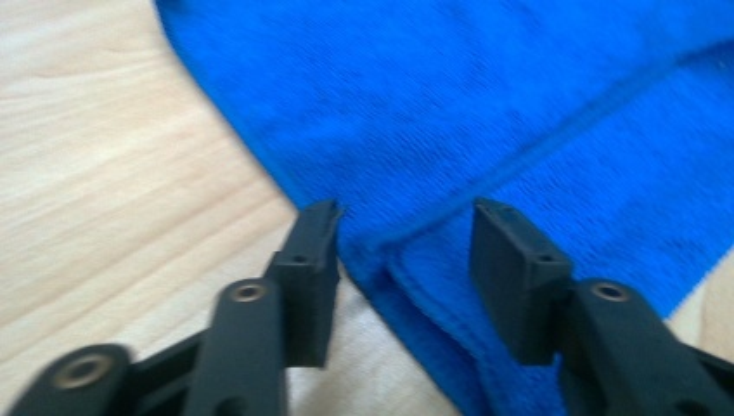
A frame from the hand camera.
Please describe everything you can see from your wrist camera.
A bright blue textured cloth with folded edges lies across a pale wood-grain surface. Two dark gripper fingers reach in from the bottom of the view, on either side of a corner where the cloth's edges meet.
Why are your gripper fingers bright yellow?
They're not yellow; they're dark grey or black.
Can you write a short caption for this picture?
A robot gripper hovers over a folded blue cloth on a light wooden surface.
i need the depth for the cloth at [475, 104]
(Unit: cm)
15.4 centimetres
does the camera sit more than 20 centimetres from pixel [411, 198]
no
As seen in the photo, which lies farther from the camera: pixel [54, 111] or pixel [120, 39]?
pixel [120, 39]
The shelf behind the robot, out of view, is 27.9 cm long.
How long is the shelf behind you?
The shelf behind me is 27.9 cm long.
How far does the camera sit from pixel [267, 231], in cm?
12.5 centimetres
